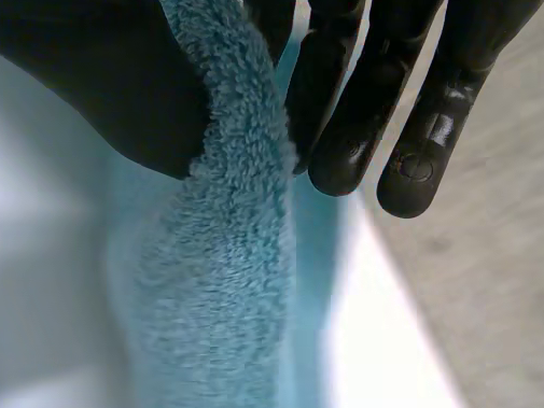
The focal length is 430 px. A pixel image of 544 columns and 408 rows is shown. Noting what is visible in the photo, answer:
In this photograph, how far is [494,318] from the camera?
56.0cm

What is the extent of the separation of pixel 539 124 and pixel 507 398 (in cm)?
36.1

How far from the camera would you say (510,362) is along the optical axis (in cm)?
55.1

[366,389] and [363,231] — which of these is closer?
[366,389]

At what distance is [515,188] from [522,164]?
0.108ft

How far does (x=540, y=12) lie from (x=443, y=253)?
33.4cm

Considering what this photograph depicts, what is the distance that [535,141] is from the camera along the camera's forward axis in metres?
0.535

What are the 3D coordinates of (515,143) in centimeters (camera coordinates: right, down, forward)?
(31.7, -7.9, 54.7)

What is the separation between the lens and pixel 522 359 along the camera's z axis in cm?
54.3

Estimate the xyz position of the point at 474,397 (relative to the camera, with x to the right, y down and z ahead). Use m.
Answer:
(0.276, 0.265, 0.572)

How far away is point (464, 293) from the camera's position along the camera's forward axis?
579mm

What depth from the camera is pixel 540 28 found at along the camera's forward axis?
1.745 feet

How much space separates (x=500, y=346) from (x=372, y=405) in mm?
237

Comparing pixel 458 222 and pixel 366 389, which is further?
pixel 458 222

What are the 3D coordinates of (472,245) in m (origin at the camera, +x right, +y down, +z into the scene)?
(0.273, 0.057, 0.574)

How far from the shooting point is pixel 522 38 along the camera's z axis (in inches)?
21.29

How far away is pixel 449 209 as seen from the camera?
588 millimetres

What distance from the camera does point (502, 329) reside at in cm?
55.5

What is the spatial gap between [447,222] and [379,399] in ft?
0.876

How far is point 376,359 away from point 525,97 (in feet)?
1.252
